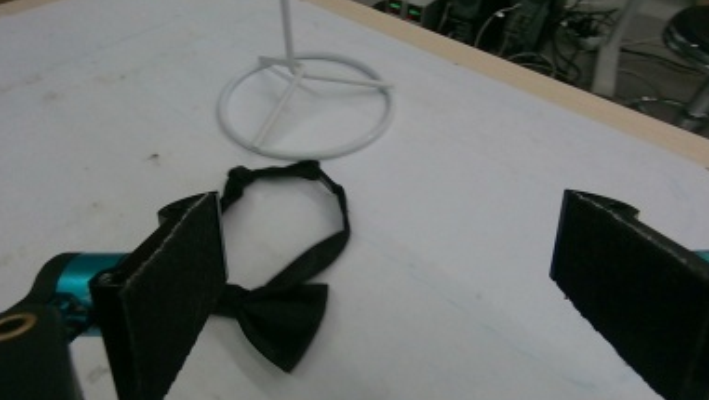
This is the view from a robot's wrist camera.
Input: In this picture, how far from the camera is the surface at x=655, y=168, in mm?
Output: 278 mm
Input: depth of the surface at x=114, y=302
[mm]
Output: 59 mm
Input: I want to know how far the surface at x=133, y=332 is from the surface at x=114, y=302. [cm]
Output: 0.6 cm
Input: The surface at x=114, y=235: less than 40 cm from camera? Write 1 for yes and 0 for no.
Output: 1
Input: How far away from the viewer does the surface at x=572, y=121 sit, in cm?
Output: 30.9 cm
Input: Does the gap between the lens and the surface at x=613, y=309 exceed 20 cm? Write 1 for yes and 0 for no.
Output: 0
